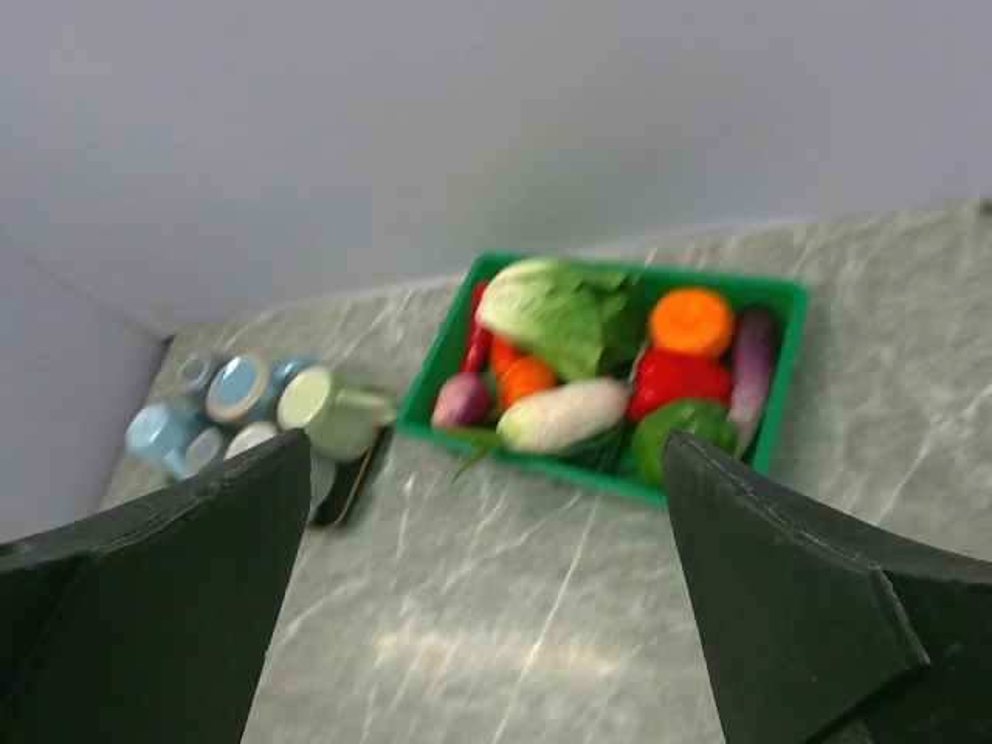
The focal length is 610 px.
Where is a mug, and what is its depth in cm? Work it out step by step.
Pixel: (343, 417)
Edge pixels: (285, 392), (374, 436)
Size in pixels = √((374 − 285)² + (436 − 392)²) = 99 px
Actual size ≈ 11.1 cm
Distance from the camera = focal length × actual size / size in pixels = 610 × 11.1 / 99 = 68.4 cm
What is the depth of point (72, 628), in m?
0.069
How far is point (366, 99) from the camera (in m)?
0.591
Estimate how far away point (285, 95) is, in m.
0.594
